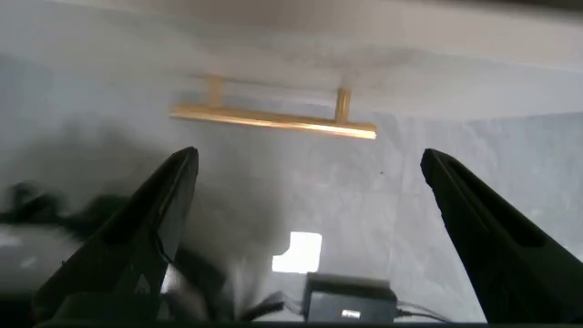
1. How far away does point (x=287, y=262) sit from the point where this was shot?
Point (x=287, y=262) has a depth from the camera of 661 mm.
2. How far away does point (x=516, y=144) sit from the point where this was shot?
Point (x=516, y=144) has a depth from the camera of 663 mm.
3. How far away does point (x=535, y=199) sit from the point where this was shot?
Point (x=535, y=199) has a depth from the camera of 674 mm.
4. How far away does point (x=235, y=280) sit from the point where this was shot?
Point (x=235, y=280) has a depth from the camera of 658 mm.
5. How far away does point (x=322, y=146) sit from the point where this was shot?
Point (x=322, y=146) has a depth from the camera of 638 mm.
6. How far away does point (x=376, y=158) sit from the point where this was shot?
Point (x=376, y=158) has a depth from the camera of 646 mm.
